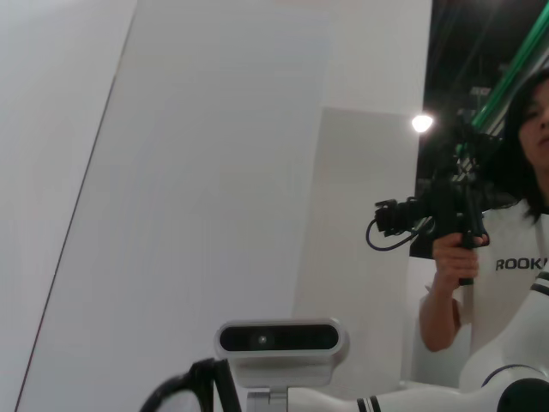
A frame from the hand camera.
Q: How far away does the point at (196, 69) sit from the point where this was shot in centimetres? Tell me briefly.
A: Looks like 100.6 cm.
Q: How far away does the point at (158, 57) sit from the point where this was shot in centimetres? Tell me briefly.
A: Looks like 100.5 cm.
Q: How far away does the point at (392, 193) sit from the point where this was shot in centimetres? Tell me briefly.
A: Looks like 191.3 cm.
Q: How far away does the point at (413, 176) sit from the point where this was shot in centimetres? Tell me briefly.
A: Looks like 195.7 cm.
Q: How far away does the point at (133, 345) sit from the point where this was shot in centimetres? Tell me briefly.
A: Looks like 80.5 cm.
Q: How far away does the point at (17, 341) sit from the point where this was shot in centimetres? Tell me briefly.
A: Looks like 74.9 cm.
Q: the point at (310, 68) further than 58 cm from cam
Answer yes or no.
A: yes
